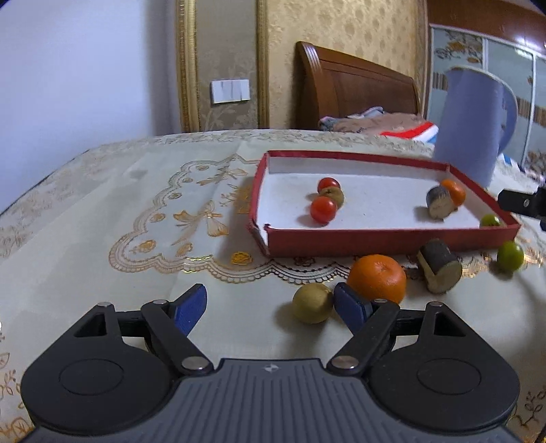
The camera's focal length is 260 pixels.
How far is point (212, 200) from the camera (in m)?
0.293
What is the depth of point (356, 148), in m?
0.510
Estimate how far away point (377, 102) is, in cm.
155.3
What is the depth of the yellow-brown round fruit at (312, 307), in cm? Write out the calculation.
True span ≈ 2.6 cm
Edge pixels: (311, 283), (313, 324)
Span in the image = √((313 − 311)² + (324 − 283)²) = 41 px
Depth = focal length × true span ÷ span in the image = 260 × 2.6 ÷ 41 = 16.5 cm
